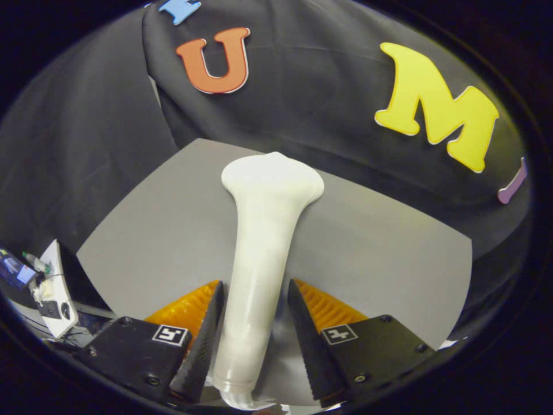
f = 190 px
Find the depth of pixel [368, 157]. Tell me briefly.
Estimated at 43.2 cm.

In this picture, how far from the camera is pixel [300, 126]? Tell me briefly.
Close to 43.9 cm.

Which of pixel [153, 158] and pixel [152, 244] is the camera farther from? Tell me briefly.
That would be pixel [153, 158].

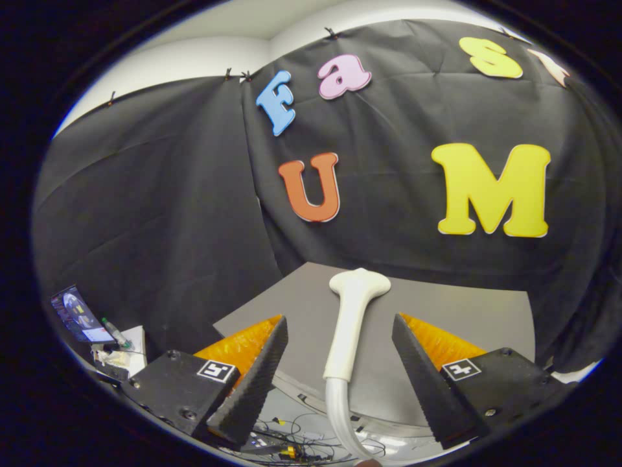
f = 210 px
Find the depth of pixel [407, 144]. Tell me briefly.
Estimated at 45.8 cm.

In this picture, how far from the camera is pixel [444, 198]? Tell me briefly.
Close to 46.6 cm.

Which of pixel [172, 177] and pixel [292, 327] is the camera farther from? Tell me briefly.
That would be pixel [172, 177].

